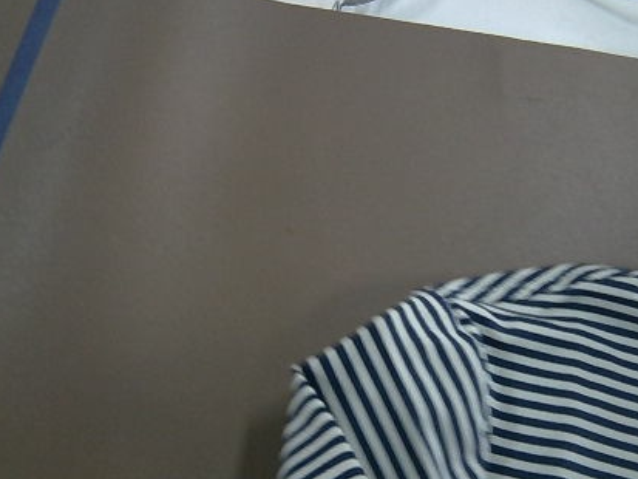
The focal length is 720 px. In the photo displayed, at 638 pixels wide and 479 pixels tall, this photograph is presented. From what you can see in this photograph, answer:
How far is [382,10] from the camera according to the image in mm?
470

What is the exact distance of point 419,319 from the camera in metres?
0.23

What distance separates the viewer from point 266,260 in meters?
0.27

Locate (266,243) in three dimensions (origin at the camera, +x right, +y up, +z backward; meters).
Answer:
(-0.020, -0.002, -0.272)

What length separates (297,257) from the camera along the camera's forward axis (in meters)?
0.27

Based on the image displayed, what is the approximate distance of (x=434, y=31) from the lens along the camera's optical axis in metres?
0.33

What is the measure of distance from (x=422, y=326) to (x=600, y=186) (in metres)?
0.12

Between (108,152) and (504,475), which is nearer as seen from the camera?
(504,475)

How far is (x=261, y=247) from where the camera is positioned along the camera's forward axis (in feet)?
0.89

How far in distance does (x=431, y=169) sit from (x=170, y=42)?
0.12 meters

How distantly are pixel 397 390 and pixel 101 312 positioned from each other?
11.0 cm

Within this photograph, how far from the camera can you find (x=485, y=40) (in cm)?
32.7

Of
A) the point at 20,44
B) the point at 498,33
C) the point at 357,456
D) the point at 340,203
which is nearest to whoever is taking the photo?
the point at 357,456

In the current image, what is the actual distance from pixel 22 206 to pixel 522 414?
0.20 m

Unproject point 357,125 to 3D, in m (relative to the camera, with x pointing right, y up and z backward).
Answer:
(0.016, 0.047, -0.300)

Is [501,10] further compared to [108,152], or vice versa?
[501,10]

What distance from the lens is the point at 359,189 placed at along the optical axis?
0.29 m

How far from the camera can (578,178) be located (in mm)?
297

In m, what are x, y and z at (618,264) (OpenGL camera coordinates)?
(0.118, -0.010, -0.281)

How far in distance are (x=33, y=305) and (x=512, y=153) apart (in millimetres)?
196

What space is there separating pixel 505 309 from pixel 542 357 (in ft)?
0.07

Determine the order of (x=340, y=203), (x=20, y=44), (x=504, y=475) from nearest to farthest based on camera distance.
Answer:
(x=504, y=475), (x=340, y=203), (x=20, y=44)
